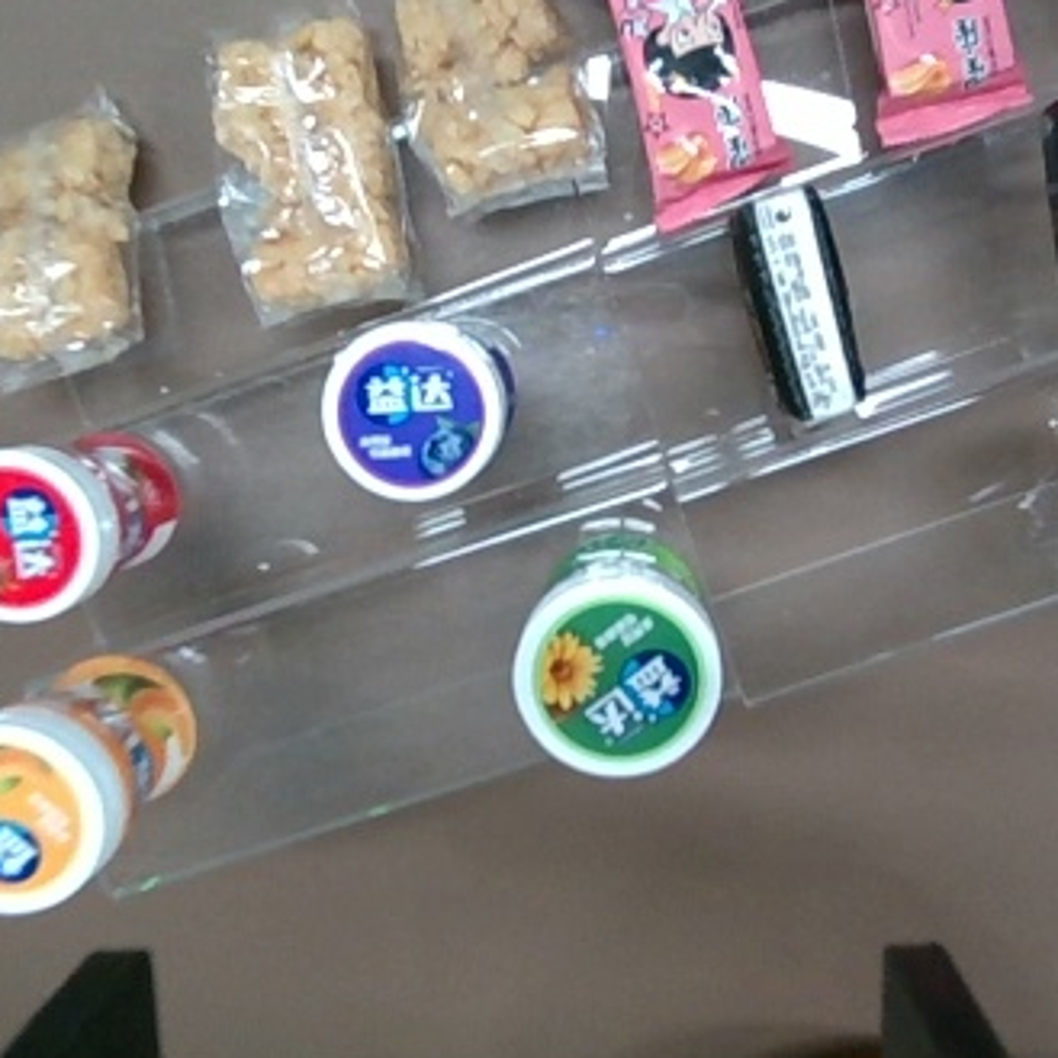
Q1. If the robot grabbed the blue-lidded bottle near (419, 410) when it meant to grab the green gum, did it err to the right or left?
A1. left

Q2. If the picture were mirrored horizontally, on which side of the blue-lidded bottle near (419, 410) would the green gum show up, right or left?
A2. left

